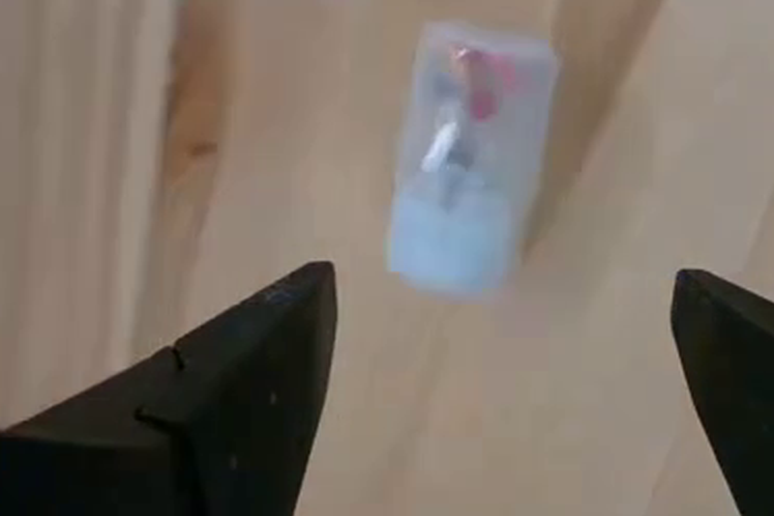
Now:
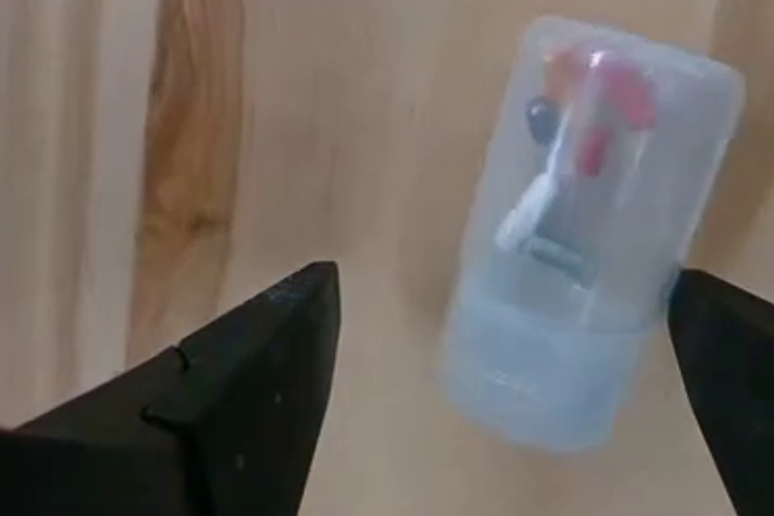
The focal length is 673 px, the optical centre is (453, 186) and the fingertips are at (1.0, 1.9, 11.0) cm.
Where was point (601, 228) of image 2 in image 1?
[488, 152]
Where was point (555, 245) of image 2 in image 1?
[460, 167]
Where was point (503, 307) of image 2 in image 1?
[428, 208]
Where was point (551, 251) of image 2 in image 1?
[458, 171]
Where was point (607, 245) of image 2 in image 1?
[493, 162]
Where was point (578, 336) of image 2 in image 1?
[478, 223]
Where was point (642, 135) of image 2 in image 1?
[508, 95]
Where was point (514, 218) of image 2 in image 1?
[432, 151]
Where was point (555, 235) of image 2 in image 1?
[460, 160]
